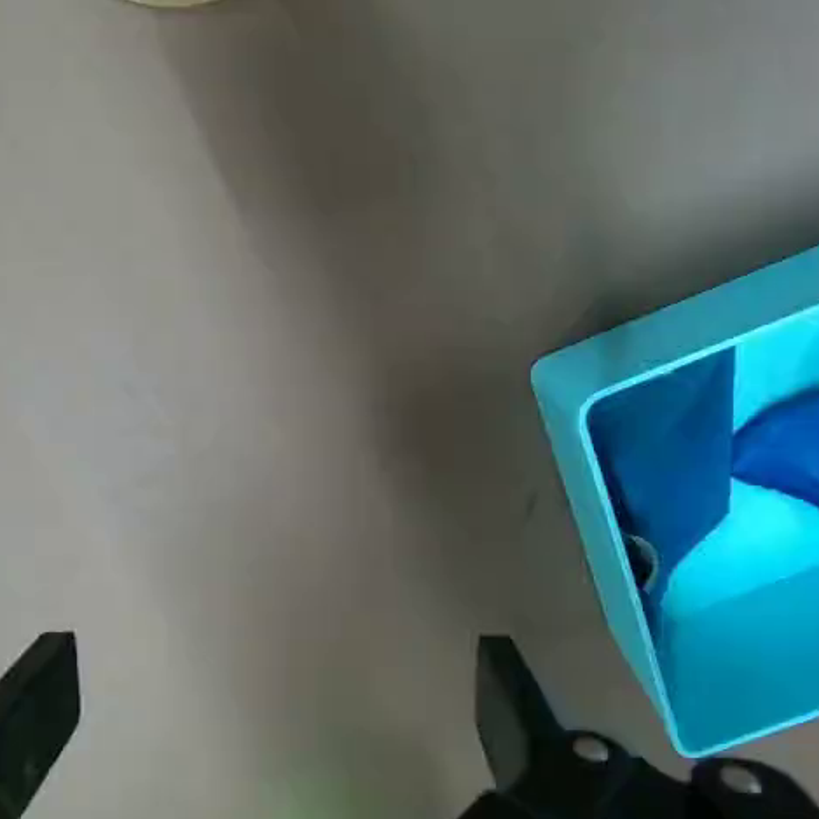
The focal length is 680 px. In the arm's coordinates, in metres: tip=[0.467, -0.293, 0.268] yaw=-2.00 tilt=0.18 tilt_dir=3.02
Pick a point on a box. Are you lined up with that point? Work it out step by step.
Box: pixel (755, 643)
Spot straight below the gripper: (287, 380)
Error right in the picture ~ 0.298 m
Error up in the picture ~ -0.168 m
Picture right, in the arm's axes = (cos(yaw), sin(yaw)) = (cos(-2.00), sin(-2.00)) = (-0.416, -0.909)
Picture up, in the arm's axes = (-sin(yaw), cos(yaw)) = (0.909, -0.416)
Move = error right * picture right + error up * picture up = 0.298 * (-0.416, -0.909) + (-0.168) * (0.909, -0.416) = (-0.277, -0.201) m
Target = tip + move = (0.467, -0.293) + (-0.277, -0.201) = (0.190, -0.494) m
Length of the move = sqrt((-0.277)**2 + (-0.201)**2) = 0.342 m
Lined up (within 0.02 m)? 0.342 >= 0.02, so no
